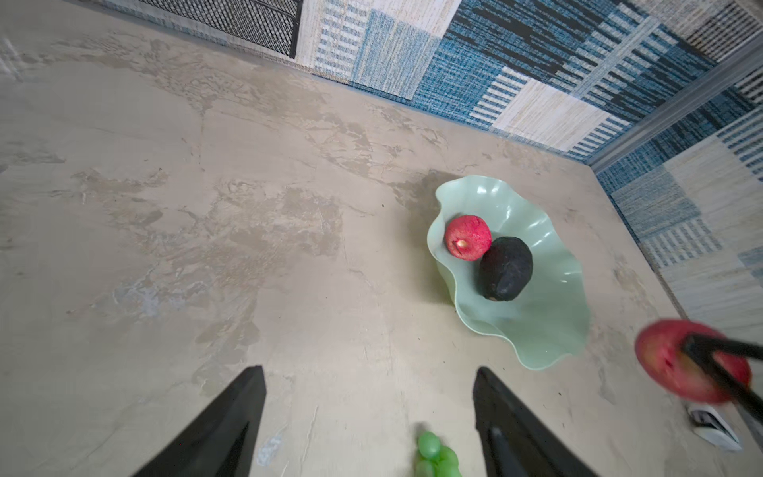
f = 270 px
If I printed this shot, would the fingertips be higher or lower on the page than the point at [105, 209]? lower
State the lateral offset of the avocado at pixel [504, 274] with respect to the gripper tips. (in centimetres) right: 17
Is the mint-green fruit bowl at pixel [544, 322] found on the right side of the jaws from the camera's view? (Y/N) Y
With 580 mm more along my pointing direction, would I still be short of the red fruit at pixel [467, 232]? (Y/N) N
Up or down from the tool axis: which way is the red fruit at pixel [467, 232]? down
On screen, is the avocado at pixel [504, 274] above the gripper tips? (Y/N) Y
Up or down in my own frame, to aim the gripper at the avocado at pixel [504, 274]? down
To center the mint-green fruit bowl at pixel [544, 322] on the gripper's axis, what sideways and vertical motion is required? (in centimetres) right: 22, down: 16
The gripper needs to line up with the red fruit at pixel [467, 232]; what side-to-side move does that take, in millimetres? right: 129
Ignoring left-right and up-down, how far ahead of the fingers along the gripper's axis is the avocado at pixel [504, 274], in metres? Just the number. 0.20
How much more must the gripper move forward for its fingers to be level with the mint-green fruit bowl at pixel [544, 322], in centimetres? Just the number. 18
